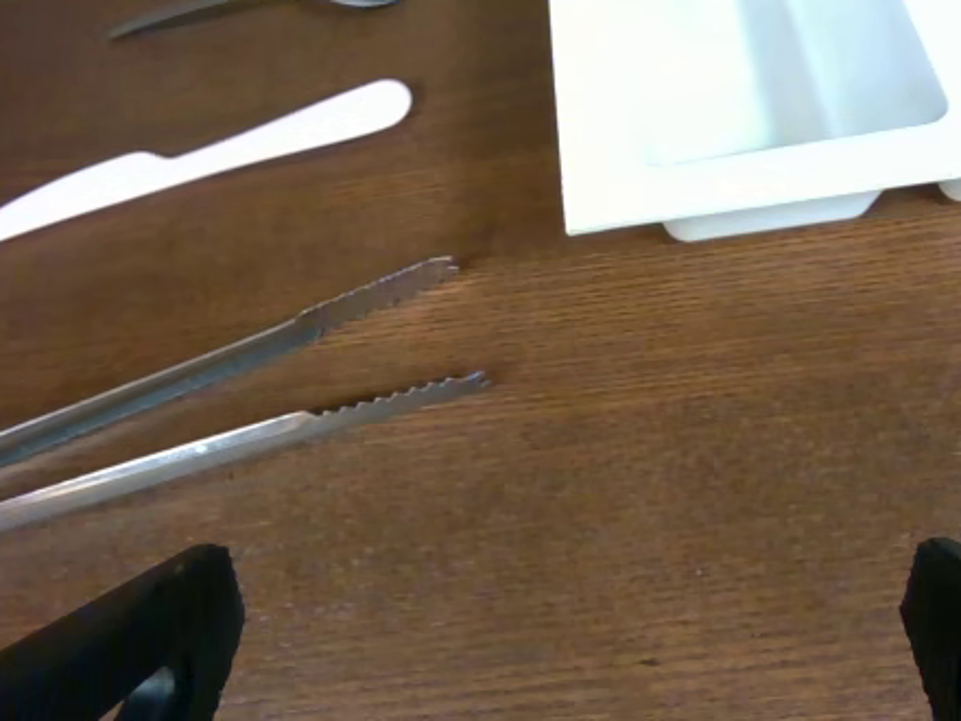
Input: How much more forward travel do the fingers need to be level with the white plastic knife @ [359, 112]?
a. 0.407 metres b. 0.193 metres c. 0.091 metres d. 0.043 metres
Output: b
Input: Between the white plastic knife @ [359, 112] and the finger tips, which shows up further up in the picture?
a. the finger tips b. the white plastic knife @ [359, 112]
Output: b
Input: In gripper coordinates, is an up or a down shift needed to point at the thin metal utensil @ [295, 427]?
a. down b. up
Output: a
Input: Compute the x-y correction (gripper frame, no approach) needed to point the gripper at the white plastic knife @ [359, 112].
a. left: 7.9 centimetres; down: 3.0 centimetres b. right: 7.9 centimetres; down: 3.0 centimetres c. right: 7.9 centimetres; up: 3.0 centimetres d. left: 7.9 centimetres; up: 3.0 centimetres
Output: d
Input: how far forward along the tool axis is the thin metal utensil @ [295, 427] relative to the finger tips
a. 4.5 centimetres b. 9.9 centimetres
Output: b
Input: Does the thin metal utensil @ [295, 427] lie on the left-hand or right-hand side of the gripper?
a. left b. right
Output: a
